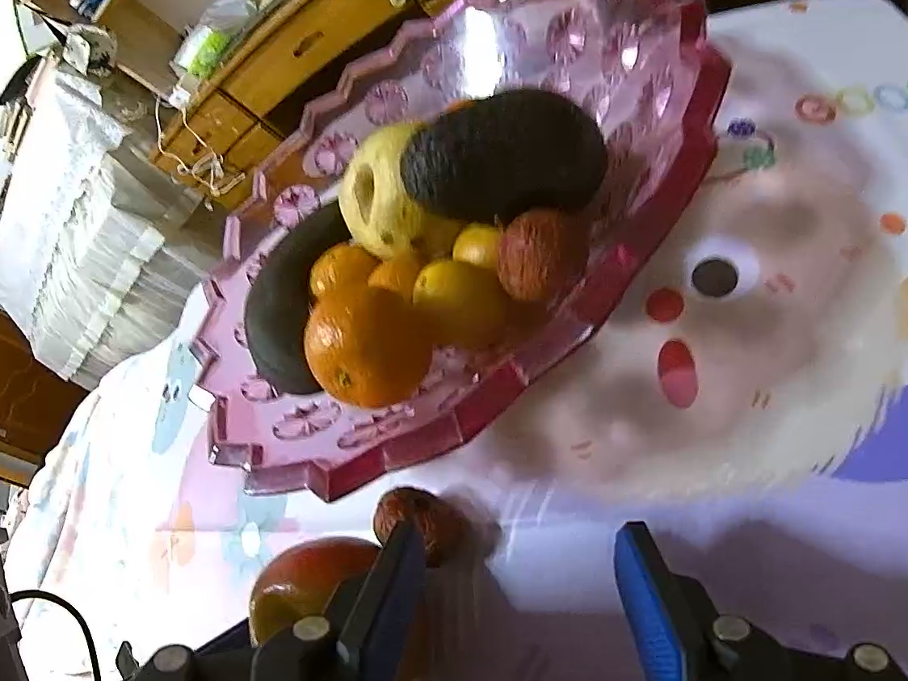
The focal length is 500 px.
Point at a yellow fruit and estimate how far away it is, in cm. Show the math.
Location: (460, 298)
Edge pixels: (412, 295), (507, 314)
Size in pixels = sqrt((507 - 412)^2 + (314 - 295)^2) = 97 px
Real size: about 3.4 cm
Distance from the camera = focal length * real size / size in pixels = 500 * 3.4 / 97 = 17.5 cm
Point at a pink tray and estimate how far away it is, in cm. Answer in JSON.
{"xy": [604, 39], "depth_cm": 17.4}
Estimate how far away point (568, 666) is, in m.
0.148
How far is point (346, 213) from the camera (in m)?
0.209
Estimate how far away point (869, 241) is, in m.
0.139
